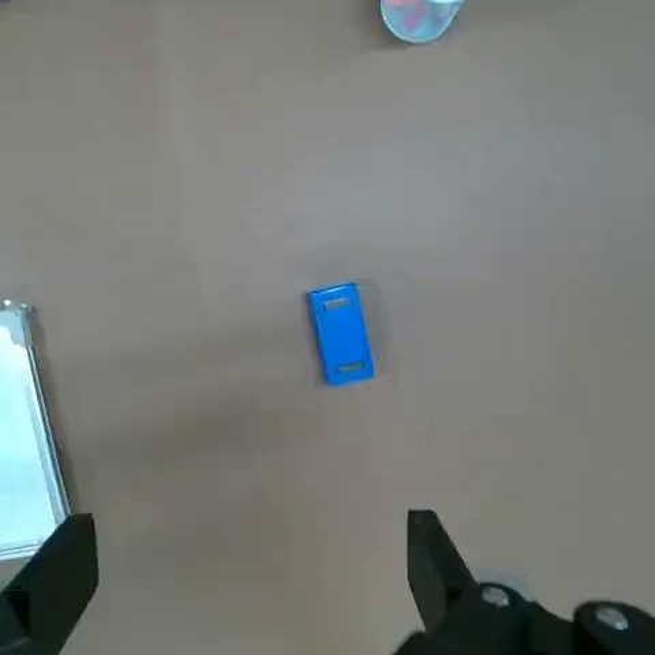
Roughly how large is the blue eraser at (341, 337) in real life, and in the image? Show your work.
Actual size ≈ 10.6 cm
Edge pixels: (331, 287), (351, 381)
Size in pixels = √((351 - 331)² + (381 - 287)²) = 96 px
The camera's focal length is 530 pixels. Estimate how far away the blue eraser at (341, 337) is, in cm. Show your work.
Depth = focal length · actual size / size in pixels = 530 · 10.6 / 96 = 58.5 cm
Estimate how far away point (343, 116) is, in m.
0.58
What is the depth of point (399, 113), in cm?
58.1
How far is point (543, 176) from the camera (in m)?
0.59
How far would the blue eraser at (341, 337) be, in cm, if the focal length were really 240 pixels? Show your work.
Depth = focal length · actual size / size in pixels = 240 · 10.6 / 96 = 26.5 cm
